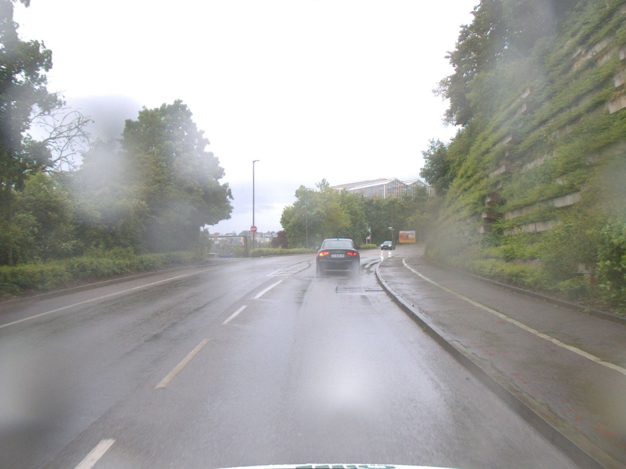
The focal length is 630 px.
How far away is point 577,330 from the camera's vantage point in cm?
885

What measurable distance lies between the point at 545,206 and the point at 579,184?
406cm

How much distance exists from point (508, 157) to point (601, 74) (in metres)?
8.46

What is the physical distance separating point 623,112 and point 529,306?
16.1 feet

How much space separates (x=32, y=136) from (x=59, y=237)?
689 centimetres

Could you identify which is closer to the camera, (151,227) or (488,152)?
(151,227)

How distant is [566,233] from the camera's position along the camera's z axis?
14.0m

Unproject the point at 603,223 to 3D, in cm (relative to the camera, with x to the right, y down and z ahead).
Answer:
(488, -17, 1063)

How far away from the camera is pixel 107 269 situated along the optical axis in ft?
63.3

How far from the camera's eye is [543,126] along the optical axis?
22404 millimetres

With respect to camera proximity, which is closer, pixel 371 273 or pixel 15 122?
pixel 15 122

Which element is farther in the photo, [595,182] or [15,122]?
[595,182]

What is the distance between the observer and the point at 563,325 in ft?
30.6

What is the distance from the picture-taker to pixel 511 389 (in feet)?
19.2

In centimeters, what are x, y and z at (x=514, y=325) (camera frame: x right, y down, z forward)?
(300, 130, 941)

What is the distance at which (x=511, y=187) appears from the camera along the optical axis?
2250 cm

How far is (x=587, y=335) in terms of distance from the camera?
8.40 metres

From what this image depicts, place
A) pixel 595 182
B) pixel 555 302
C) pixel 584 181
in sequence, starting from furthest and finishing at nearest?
pixel 584 181, pixel 595 182, pixel 555 302

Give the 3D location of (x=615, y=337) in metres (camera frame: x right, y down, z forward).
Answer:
(3.88, 1.26, 8.11)

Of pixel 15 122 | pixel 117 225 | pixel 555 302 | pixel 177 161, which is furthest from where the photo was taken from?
pixel 177 161

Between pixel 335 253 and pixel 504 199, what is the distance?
6799 millimetres

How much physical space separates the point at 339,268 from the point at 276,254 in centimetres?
3598

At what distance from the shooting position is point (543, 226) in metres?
19.0
